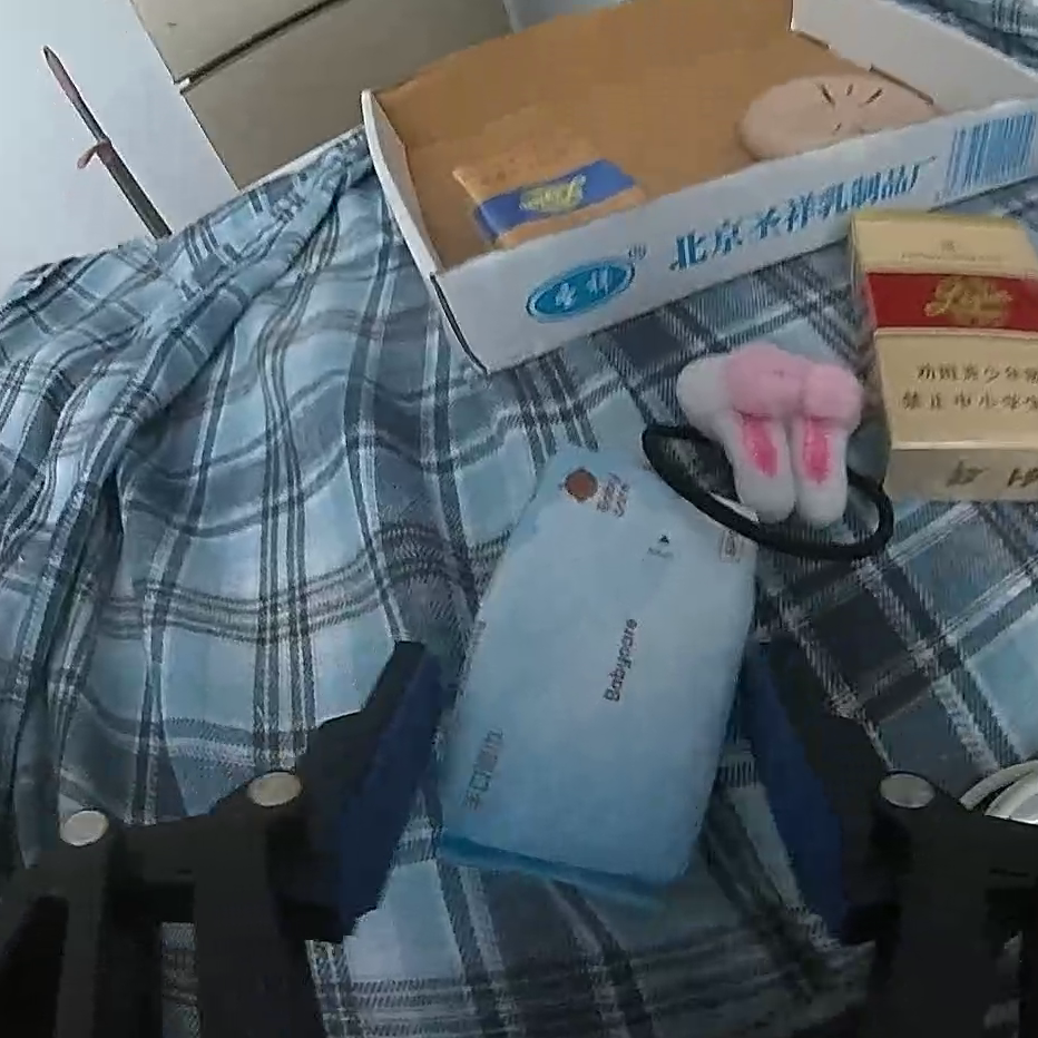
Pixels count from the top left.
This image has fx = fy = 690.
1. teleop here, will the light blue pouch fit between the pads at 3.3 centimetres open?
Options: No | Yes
No
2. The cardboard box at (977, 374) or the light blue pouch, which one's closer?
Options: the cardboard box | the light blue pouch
the light blue pouch
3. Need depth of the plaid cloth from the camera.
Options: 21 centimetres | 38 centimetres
21 centimetres
